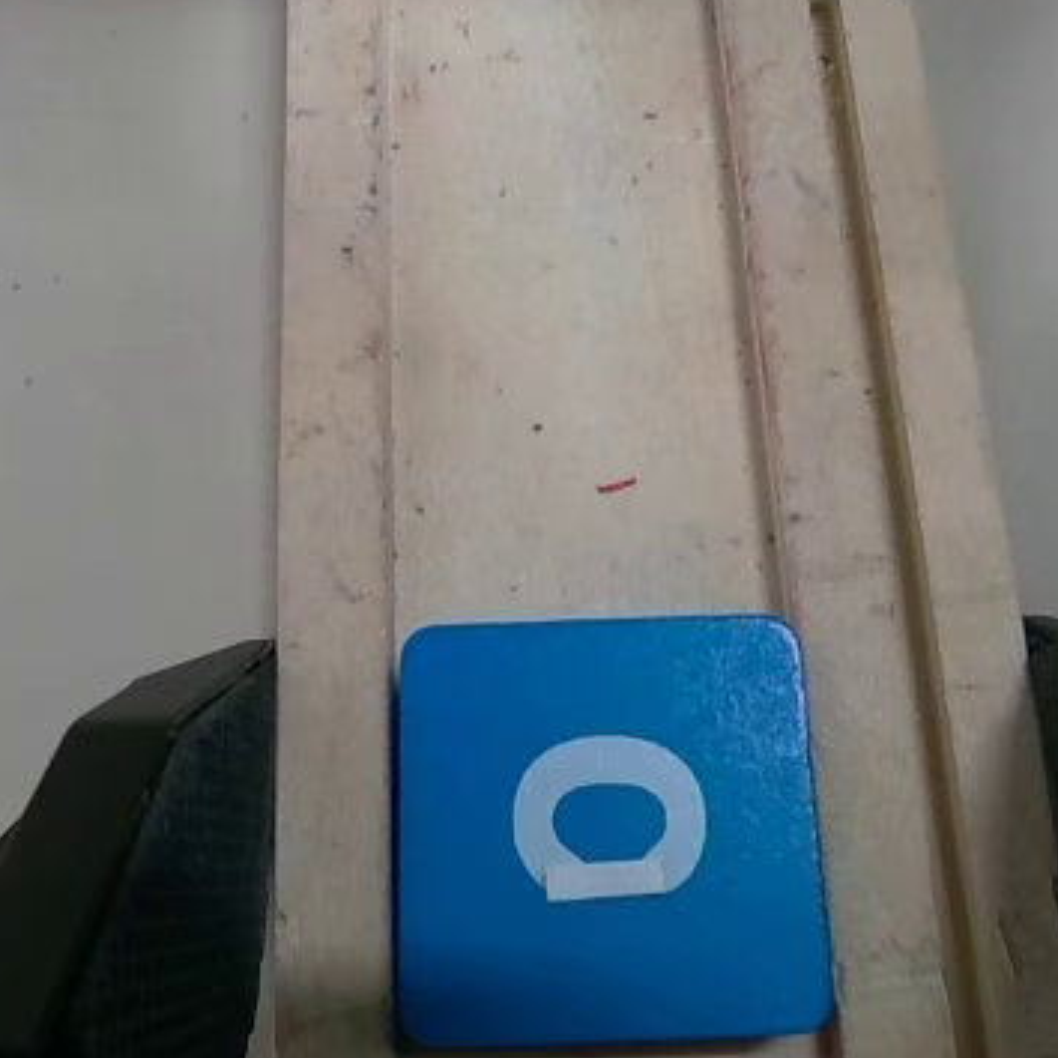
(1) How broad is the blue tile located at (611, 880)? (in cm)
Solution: I'd estimate 3.2 centimetres.
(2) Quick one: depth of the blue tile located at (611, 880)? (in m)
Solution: The blue tile located at (611, 880) sits about 0.088 metres away.
